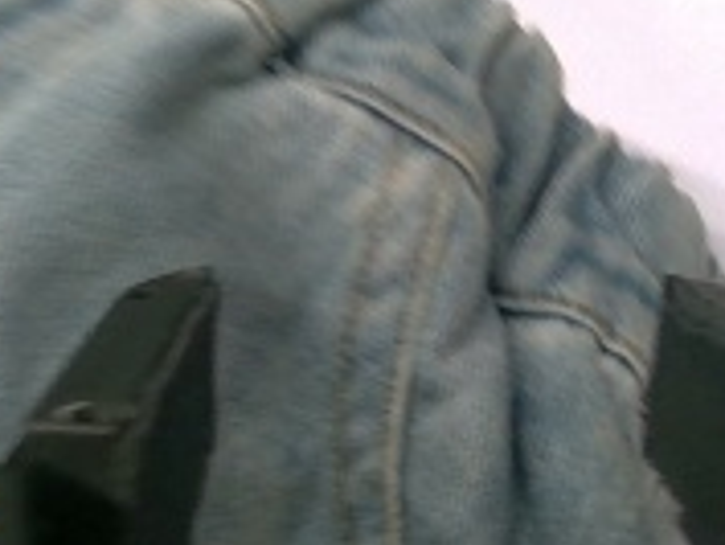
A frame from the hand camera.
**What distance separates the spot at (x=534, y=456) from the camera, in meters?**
about 0.119 meters

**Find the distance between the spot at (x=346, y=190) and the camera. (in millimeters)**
about 126 millimeters

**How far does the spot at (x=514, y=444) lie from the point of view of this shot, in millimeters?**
about 120 millimeters

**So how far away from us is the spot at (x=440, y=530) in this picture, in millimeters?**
about 111 millimeters

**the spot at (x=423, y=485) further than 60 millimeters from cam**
yep

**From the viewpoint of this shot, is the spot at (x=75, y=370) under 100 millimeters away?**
yep

